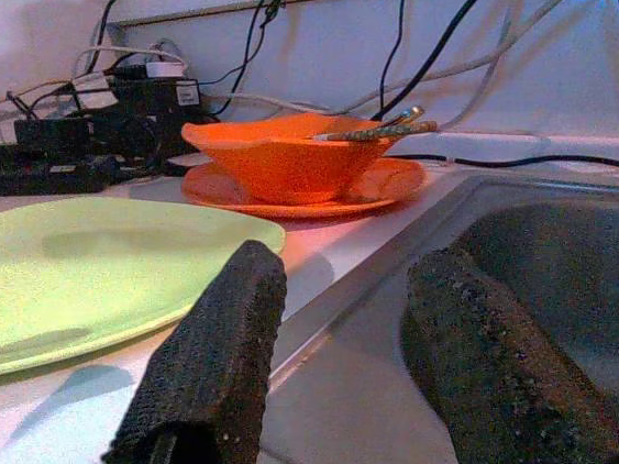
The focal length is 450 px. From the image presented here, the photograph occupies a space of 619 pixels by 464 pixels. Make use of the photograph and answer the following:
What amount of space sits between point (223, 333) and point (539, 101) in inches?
18.75

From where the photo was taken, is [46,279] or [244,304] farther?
[46,279]

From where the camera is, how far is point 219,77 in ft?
2.187

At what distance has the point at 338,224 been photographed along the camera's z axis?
33.0 centimetres

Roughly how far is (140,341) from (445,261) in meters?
0.143

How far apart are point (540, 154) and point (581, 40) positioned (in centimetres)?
11.1

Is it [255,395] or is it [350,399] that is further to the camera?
[350,399]

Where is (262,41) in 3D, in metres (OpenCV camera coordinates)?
(-0.064, -0.259, 0.602)

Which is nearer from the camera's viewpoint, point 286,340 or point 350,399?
point 350,399

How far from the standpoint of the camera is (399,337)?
0.621ft

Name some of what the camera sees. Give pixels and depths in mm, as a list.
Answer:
- orange plate [378, 181]: 400 mm

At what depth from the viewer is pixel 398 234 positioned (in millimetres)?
304

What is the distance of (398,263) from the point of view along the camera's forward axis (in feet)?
0.850

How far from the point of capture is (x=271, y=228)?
0.284 metres

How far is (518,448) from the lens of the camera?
6.1 cm

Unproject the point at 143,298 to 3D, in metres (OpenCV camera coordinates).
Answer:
(-0.086, 0.035, 0.231)

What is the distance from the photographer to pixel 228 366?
0.063 metres

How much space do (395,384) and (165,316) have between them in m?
0.105
